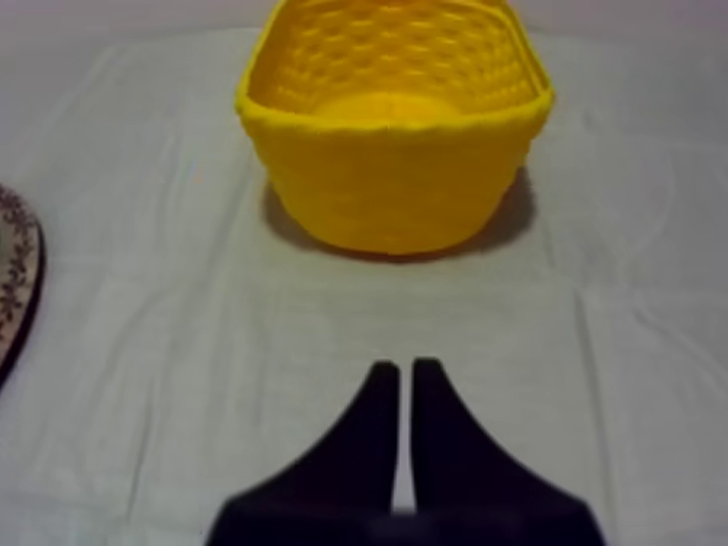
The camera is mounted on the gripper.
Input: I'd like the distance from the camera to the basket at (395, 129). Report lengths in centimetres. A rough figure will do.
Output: The distance from the camera to the basket at (395, 129) is 26 cm.
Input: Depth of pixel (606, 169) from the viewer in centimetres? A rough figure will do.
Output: In camera coordinates, pixel (606, 169) has a depth of 39 cm.
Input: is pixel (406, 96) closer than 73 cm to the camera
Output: yes
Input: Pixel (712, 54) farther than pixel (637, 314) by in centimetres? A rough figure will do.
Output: The depth gap between pixel (637, 314) and the farther pixel (712, 54) is 23 cm.
